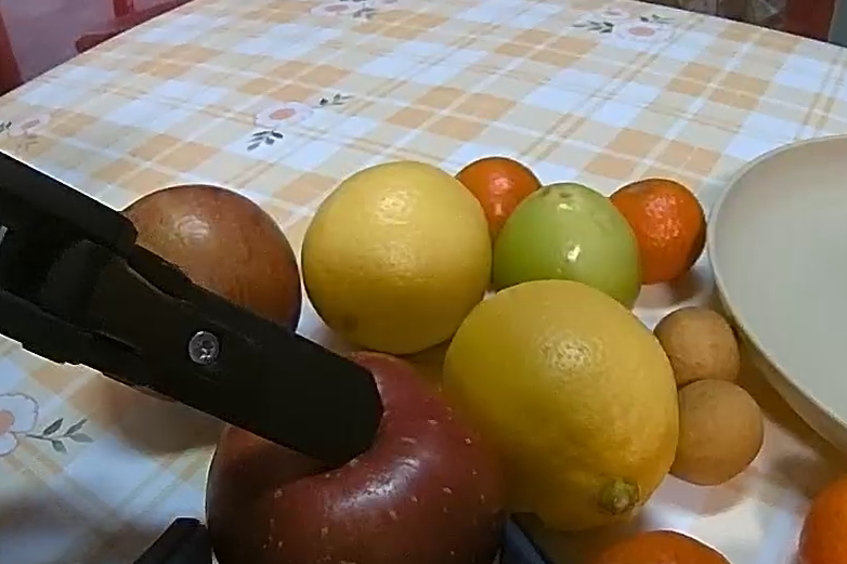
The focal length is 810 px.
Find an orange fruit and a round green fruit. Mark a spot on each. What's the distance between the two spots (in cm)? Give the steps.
Orange fruit: pixel (666, 219), depth: about 24.4 cm
Round green fruit: pixel (564, 233), depth: about 22.1 cm
Difference across the image: about 4.1 cm
Depth difference = 24.4 - 22.1 = 2.3 cm
Total distance = sqrt(difference across the image^2 + depth difference^2) = sqrt(4.1^2 + 2.3^2) = 4.7 cm
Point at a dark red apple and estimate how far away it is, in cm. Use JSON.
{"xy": [360, 561], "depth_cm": 12.4}
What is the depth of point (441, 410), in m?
0.137
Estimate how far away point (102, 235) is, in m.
0.088
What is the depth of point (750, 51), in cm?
41.6
